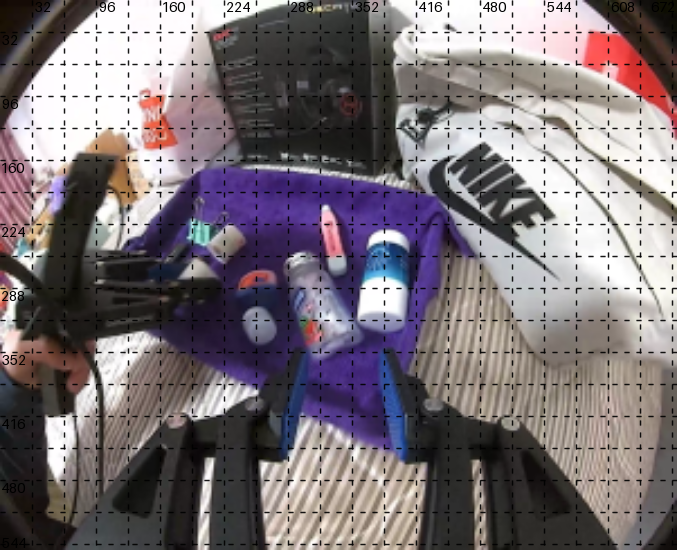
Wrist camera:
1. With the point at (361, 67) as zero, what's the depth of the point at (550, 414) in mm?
-49
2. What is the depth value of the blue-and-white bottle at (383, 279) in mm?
181
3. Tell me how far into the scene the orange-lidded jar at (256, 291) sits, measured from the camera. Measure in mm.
197
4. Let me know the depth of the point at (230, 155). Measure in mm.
345
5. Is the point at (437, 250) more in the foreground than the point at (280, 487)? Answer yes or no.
no
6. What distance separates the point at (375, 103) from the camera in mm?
228
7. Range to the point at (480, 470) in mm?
133
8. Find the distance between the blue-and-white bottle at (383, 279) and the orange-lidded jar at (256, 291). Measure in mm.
99
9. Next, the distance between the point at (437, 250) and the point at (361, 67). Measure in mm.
201
